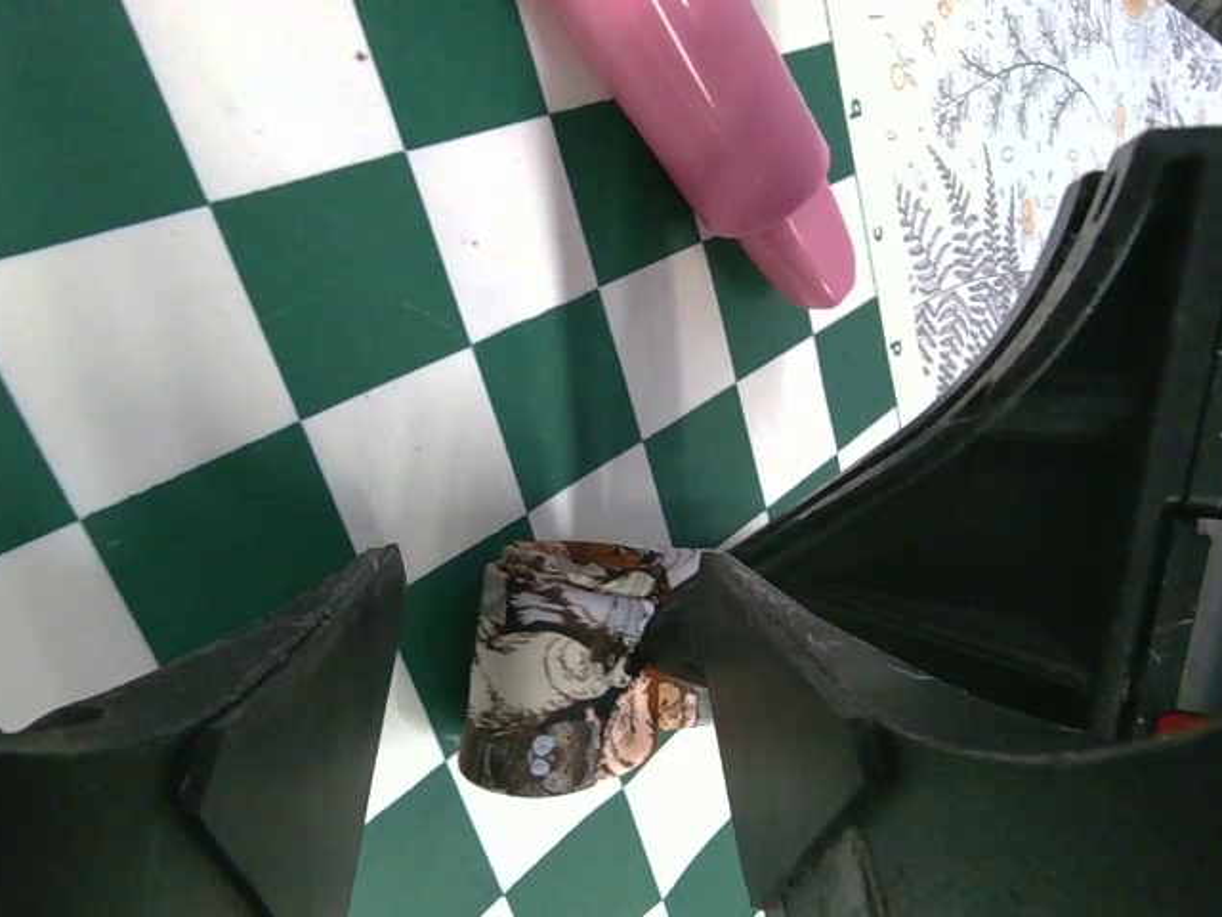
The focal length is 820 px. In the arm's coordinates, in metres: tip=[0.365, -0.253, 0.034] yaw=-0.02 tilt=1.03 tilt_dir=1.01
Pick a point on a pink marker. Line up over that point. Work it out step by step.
Pink marker: pixel (684, 56)
Where the gripper would land: (543, 570)
Offset right in the picture ≈ 0.027 m
Offset up in the picture ≈ 0.097 m
Picture right, in the arm's axes = (cos(yaw), sin(yaw)) = (cos(-0.02), sin(-0.02)) = (1.000, -0.020)
Picture up, in the arm's axes = (-sin(yaw), cos(yaw)) = (0.020, 1.000)
Move = offset right × picture right + offset up × picture up = 0.027 × (1.000, -0.020) + 0.097 × (0.020, 1.000) = (0.029, 0.096) m
Goal = tip + move = (0.365, -0.253) + (0.029, 0.096) = (0.394, -0.157) m
Length of the move = √(0.029² + 0.096²) = 0.100 m
Already lined up (within 0.02 m)? 0.100 ≥ 0.02, so no
